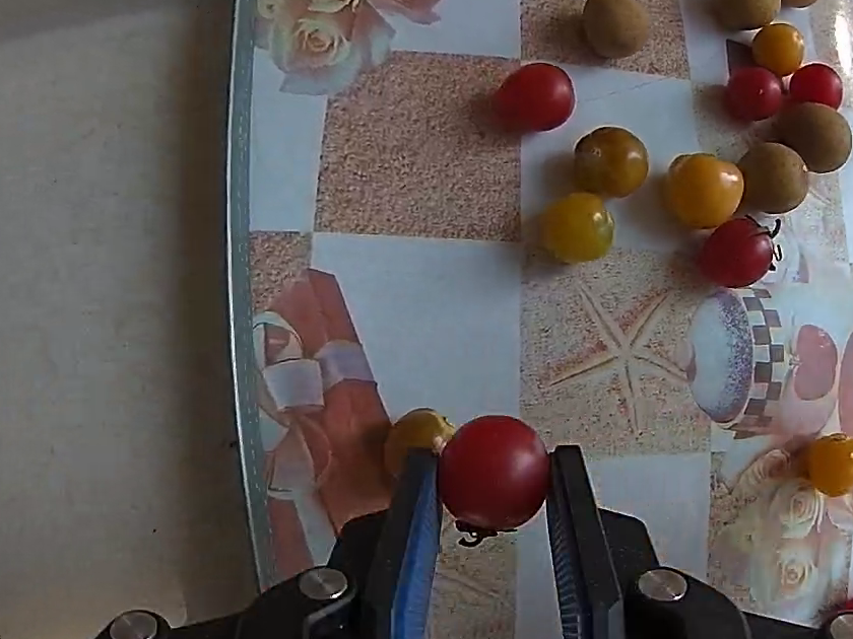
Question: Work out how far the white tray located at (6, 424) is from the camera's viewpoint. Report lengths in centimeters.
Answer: 15.3 centimeters.

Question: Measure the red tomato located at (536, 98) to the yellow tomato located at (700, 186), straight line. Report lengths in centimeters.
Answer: 5.7 centimeters.

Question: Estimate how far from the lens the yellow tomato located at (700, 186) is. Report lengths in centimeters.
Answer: 18.4 centimeters.

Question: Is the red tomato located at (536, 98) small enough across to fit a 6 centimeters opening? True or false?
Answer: True.

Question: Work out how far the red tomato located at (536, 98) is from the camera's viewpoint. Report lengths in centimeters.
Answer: 18.5 centimeters.

